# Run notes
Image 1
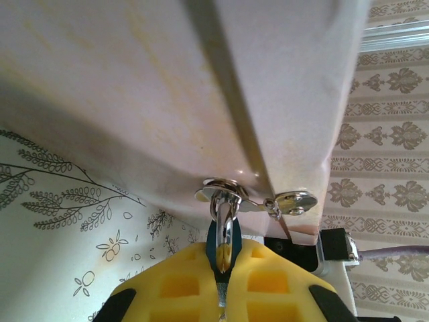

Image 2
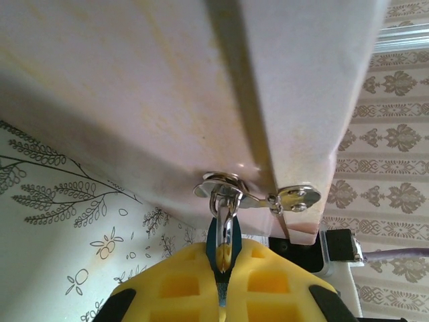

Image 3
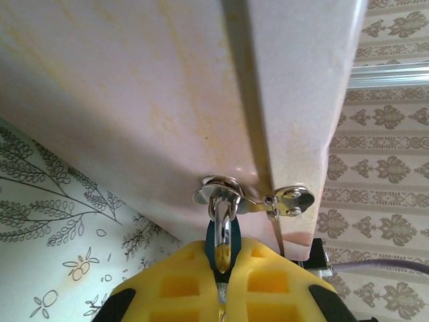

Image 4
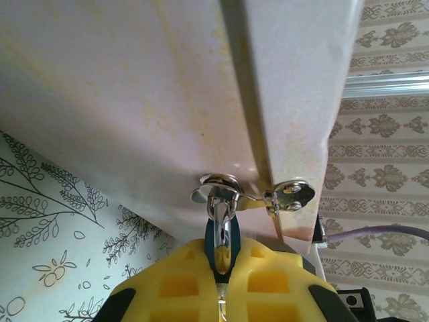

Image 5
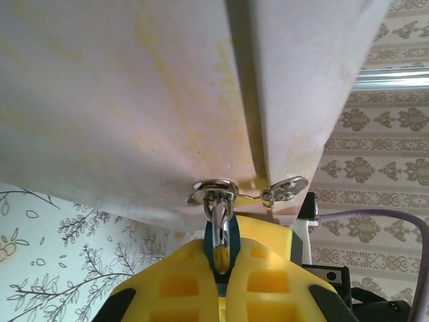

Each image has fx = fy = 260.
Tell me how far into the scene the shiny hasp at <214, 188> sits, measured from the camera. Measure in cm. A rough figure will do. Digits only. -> 8
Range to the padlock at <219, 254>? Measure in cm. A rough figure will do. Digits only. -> 8
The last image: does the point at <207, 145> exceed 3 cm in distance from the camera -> Yep.
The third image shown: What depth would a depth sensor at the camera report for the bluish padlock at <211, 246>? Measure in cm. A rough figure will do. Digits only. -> 8
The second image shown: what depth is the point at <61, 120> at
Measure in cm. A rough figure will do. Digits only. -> 7
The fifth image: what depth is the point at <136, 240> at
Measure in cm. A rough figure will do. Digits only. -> 20
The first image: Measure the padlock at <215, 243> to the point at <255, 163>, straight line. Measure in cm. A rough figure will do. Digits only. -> 3
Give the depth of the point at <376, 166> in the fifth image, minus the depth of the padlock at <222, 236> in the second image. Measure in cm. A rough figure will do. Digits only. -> 56
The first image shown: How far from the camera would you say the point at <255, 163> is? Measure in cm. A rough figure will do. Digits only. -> 7
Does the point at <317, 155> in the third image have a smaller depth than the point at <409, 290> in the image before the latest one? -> Yep.
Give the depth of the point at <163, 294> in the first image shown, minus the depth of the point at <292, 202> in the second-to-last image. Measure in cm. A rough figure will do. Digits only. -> -2
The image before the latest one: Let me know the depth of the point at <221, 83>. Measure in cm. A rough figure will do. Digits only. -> 5
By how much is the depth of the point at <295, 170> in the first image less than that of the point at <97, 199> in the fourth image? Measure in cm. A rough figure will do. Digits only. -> 5
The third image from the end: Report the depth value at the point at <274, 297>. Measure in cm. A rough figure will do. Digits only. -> 6
